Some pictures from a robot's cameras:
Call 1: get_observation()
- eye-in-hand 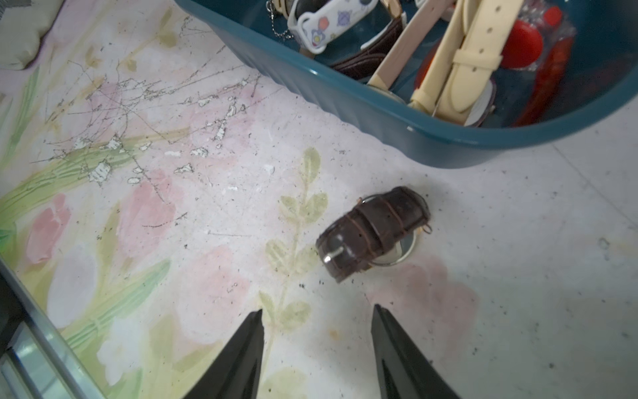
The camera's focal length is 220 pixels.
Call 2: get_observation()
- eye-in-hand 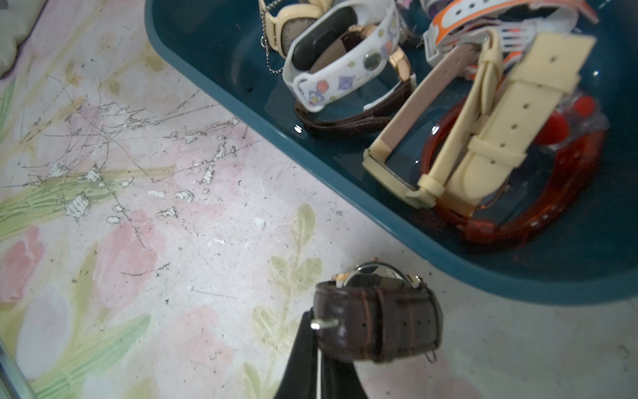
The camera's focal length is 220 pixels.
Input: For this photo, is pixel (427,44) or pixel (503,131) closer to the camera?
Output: pixel (503,131)
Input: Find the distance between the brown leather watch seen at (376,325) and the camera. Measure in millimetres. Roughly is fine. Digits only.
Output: 66
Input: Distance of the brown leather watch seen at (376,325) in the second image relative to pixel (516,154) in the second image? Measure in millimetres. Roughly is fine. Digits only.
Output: 79
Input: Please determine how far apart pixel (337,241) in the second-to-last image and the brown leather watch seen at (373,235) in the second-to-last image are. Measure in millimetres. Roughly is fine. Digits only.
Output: 13
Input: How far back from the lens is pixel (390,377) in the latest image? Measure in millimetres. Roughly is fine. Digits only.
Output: 121
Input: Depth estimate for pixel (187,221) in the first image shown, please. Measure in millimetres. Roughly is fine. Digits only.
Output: 182
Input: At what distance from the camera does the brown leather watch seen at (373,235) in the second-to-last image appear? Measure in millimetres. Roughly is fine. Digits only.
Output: 81
